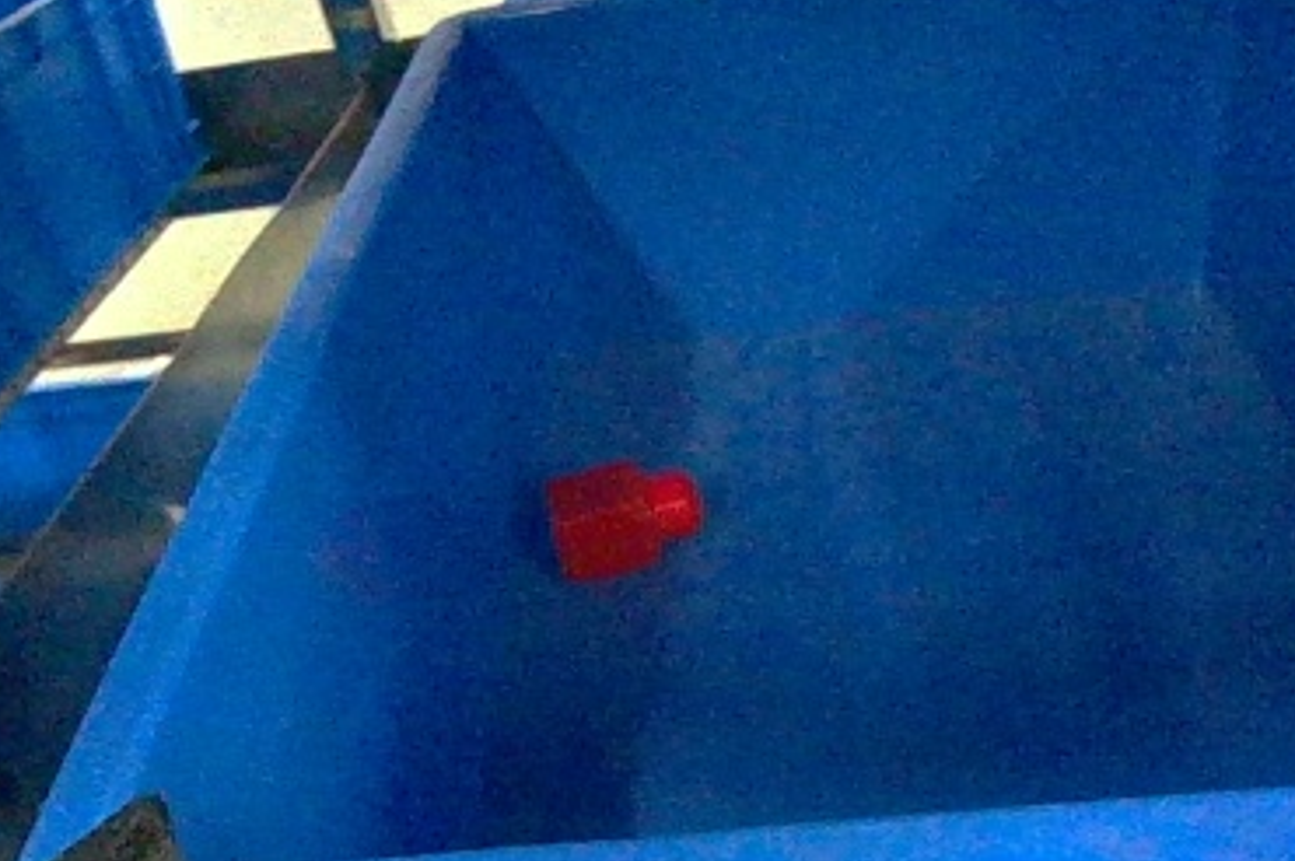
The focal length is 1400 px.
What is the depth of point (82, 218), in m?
0.896
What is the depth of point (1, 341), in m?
0.790
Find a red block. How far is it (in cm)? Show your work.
Pixel: (624, 523)
Edge pixels: (551, 536), (700, 499)
Apparent span = √((700 - 551)² + (536 - 499)²) = 154 px
Real span ≈ 6.1 cm
Depth = focal length × real span / apparent span = 1400 × 6.1 / 154 = 55.5 cm
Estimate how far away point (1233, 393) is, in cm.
59.0
